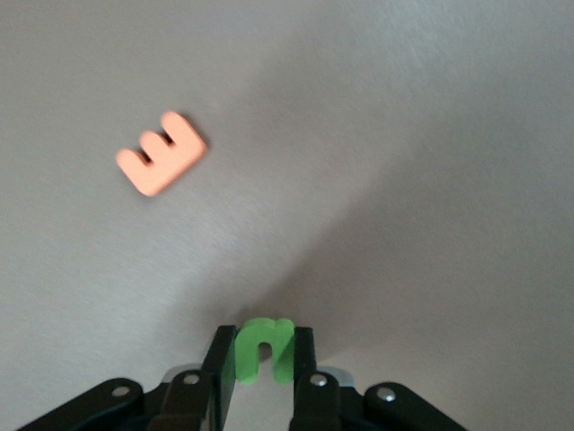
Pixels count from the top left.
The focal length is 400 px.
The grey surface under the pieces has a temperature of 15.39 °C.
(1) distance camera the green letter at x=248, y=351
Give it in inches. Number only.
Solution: 6.2
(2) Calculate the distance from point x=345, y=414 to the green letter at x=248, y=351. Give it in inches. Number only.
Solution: 2.3
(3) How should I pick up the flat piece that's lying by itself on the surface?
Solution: Grip it gently by its opposite edges, keeping the fingers low because it lies flat on the surface.
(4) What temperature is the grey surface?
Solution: The grey surface is at 15.39 °C.
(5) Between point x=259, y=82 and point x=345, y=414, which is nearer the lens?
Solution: point x=345, y=414
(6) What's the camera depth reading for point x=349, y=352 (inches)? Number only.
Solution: 6.5
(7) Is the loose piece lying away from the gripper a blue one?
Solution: No, the piece lying away from the gripper is orange-pink.
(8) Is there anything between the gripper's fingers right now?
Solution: Yes, a green piece shaped like a lowercase letter n is between the fingers.
